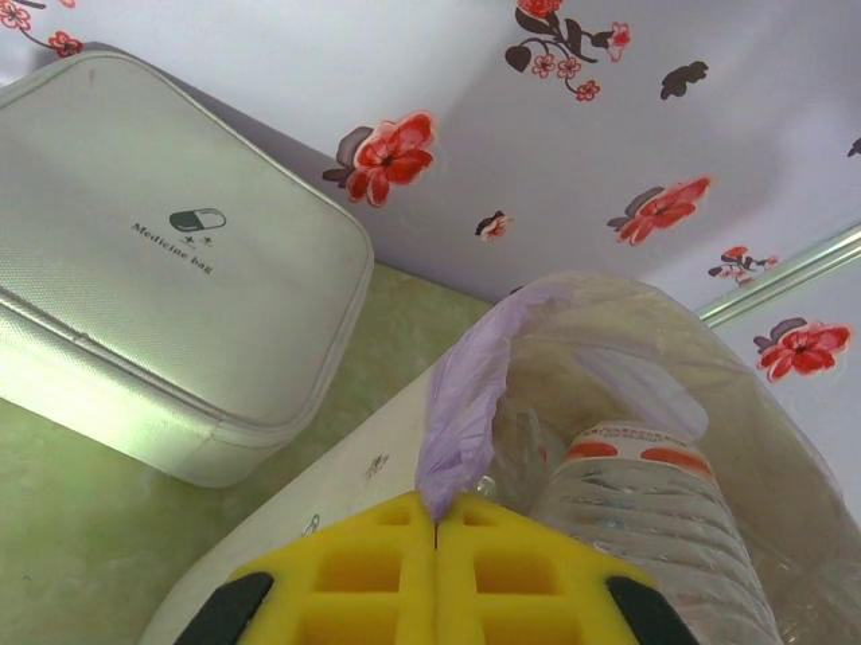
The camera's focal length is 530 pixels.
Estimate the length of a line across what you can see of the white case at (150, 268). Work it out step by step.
Physical size: about 24.3 cm
Endpoints: (77, 429), (218, 122)
Size in the image = sqrt((218 - 77)^2 + (429 - 122)^2) = 338 px
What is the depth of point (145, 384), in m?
0.286
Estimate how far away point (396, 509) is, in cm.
8.2
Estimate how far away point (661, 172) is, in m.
0.569
